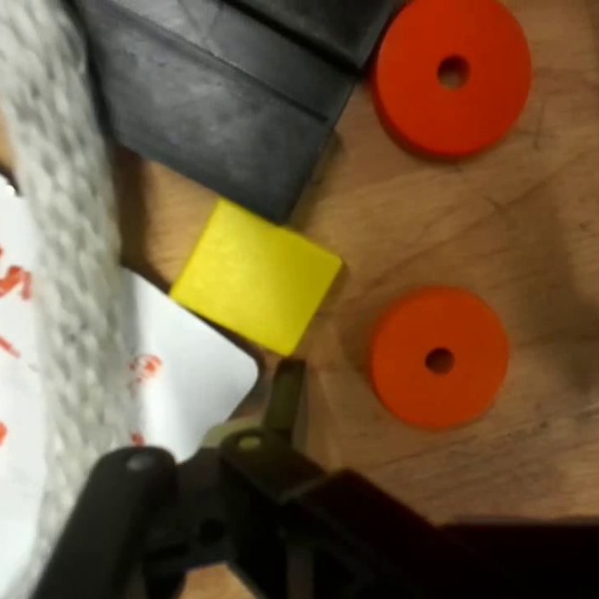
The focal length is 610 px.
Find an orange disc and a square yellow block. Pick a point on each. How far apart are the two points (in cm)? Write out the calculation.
Orange disc: pixel (438, 342), depth ≈ 15.0 cm
Square yellow block: pixel (257, 277), depth ≈ 14.1 cm
Offset in the image plane ≈ 4.6 cm
Depth offset = 15.0 - 14.1 = 0.9 cm
Straight-line distance = √(offset in the image plane² + depth offset²) = √(4.6² + 0.9²) = 4.7 cm
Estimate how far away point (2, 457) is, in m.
0.149
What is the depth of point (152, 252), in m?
0.149
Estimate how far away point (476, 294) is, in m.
0.159
